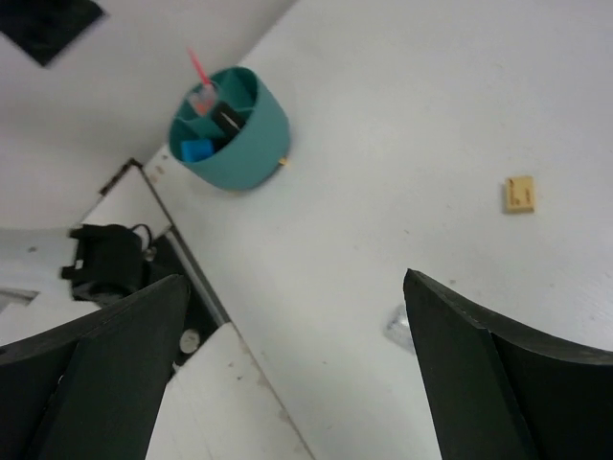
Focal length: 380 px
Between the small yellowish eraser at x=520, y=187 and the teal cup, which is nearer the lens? the small yellowish eraser
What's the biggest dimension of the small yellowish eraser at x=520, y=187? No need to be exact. 0.03 m
